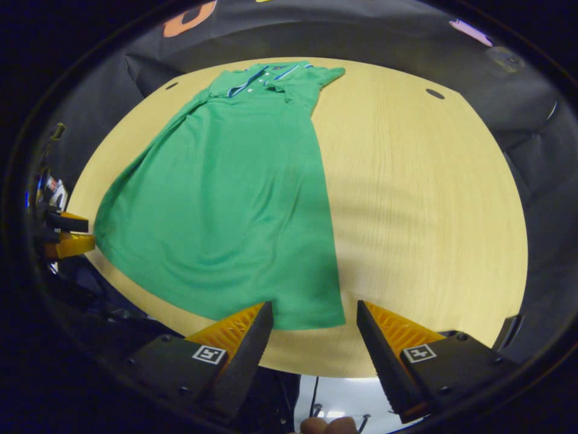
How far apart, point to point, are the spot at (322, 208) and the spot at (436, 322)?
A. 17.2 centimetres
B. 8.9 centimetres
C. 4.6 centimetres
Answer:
A. 17.2 centimetres
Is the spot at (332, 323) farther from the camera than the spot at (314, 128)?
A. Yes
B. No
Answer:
B. No
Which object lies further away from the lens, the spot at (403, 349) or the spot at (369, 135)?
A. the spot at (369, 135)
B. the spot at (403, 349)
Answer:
A. the spot at (369, 135)
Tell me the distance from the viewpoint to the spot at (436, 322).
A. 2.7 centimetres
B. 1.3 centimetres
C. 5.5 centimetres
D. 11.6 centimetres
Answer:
D. 11.6 centimetres
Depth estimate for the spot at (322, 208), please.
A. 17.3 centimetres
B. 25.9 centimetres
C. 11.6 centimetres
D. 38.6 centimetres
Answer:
A. 17.3 centimetres
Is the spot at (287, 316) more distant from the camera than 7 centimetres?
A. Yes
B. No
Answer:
A. Yes
